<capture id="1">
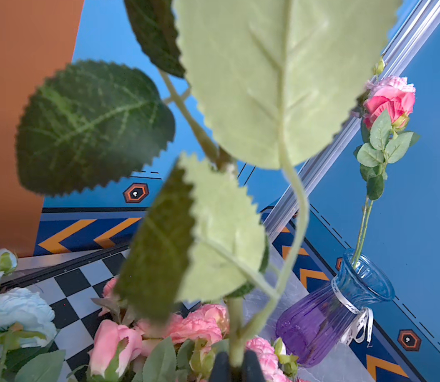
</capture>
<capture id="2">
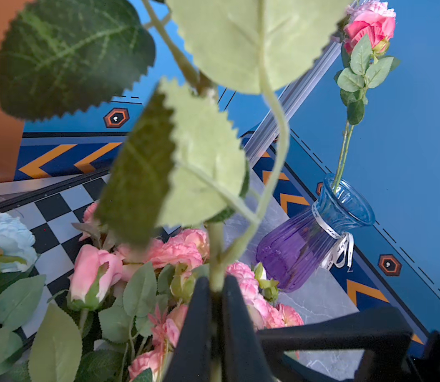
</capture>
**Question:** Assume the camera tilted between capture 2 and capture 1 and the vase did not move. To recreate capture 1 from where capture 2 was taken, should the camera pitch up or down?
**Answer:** up

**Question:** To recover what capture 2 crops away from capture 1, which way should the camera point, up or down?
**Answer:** up

